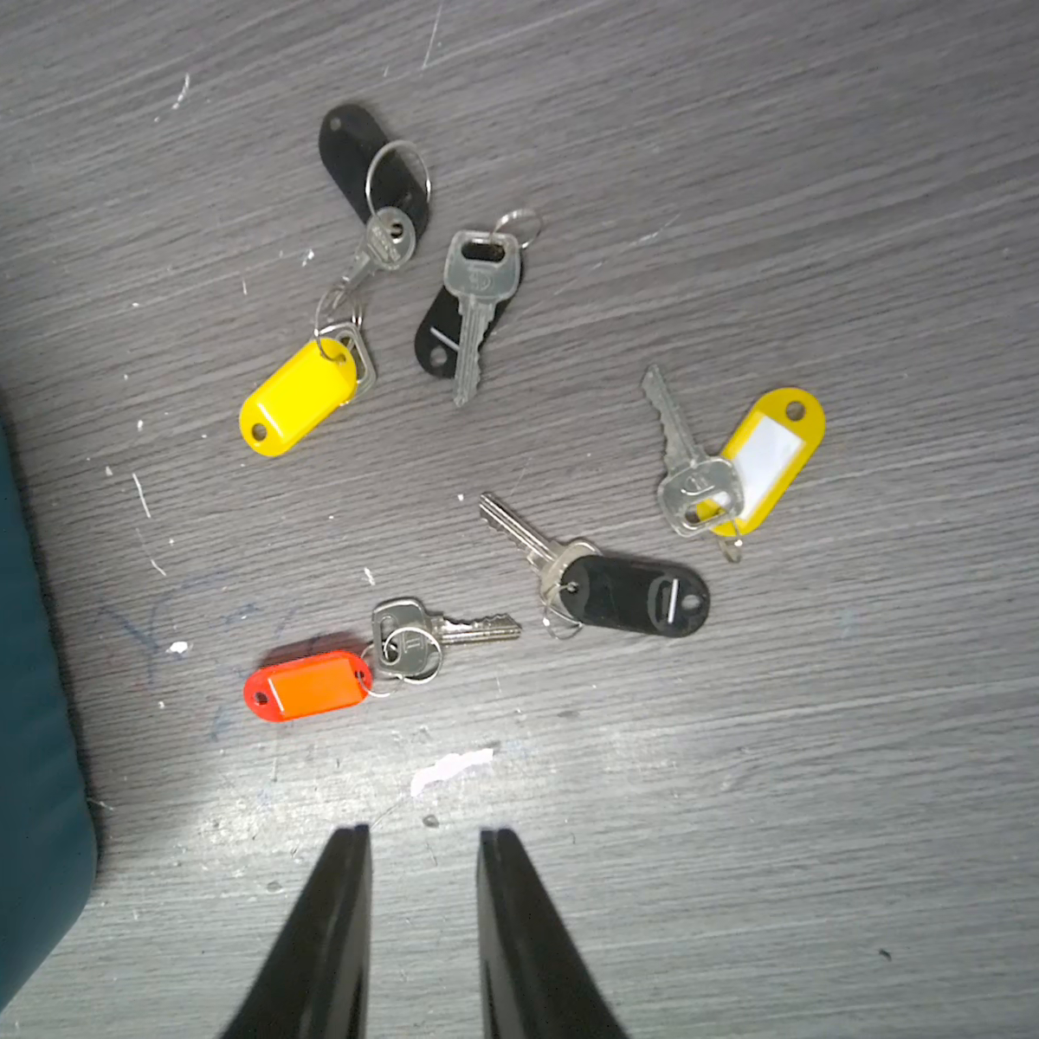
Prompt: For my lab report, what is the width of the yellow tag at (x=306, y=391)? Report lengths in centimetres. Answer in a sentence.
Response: The width of the yellow tag at (x=306, y=391) is 2.2 cm.

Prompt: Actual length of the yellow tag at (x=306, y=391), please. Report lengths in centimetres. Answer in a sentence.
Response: Taking its longest dimension, the yellow tag at (x=306, y=391) measures about 4.9 cm.

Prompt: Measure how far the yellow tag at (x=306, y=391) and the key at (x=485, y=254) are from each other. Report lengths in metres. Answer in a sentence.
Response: The segment joining the yellow tag at (x=306, y=391) and the key at (x=485, y=254) has a length of 0.076 m.

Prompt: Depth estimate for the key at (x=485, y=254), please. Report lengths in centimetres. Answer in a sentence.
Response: Along the camera's viewing axis, the key at (x=485, y=254) is 19.9 cm out.

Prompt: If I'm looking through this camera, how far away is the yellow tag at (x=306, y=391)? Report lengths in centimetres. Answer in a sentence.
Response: The distance between the lens and the yellow tag at (x=306, y=391) is 20.4 cm.

